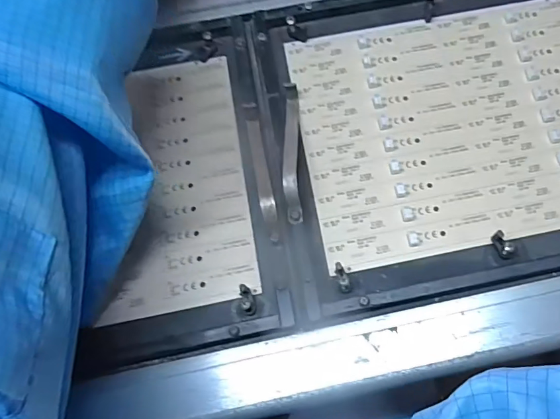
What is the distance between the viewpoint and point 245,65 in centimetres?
39.1

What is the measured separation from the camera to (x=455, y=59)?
0.364 m

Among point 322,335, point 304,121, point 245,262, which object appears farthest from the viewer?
point 304,121

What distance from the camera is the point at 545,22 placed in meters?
0.362

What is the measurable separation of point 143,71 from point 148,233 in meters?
0.146

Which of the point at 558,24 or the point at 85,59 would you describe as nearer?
the point at 85,59

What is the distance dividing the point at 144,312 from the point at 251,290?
0.252 feet

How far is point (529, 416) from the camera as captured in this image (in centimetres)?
10.0

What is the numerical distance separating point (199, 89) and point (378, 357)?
264 millimetres

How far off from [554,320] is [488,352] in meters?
0.051

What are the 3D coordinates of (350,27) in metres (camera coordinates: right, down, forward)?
(0.064, -0.154, 0.392)

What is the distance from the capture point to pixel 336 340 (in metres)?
0.285

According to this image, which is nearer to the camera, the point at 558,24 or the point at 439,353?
the point at 439,353

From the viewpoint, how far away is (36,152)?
0.784 ft

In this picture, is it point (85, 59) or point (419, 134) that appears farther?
point (419, 134)

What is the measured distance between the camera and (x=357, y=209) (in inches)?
12.96

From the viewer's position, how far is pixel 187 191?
359mm

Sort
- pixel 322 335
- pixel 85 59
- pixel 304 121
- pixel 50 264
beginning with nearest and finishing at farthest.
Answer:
pixel 50 264
pixel 85 59
pixel 322 335
pixel 304 121

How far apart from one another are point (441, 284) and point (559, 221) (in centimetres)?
10.5

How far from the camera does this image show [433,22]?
0.381 meters

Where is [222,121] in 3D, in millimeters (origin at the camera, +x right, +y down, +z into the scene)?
(-42, -69, 380)

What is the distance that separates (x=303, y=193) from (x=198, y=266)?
3.76 inches

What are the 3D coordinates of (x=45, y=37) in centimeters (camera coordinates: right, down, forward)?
(-10.6, -7.8, 24.4)
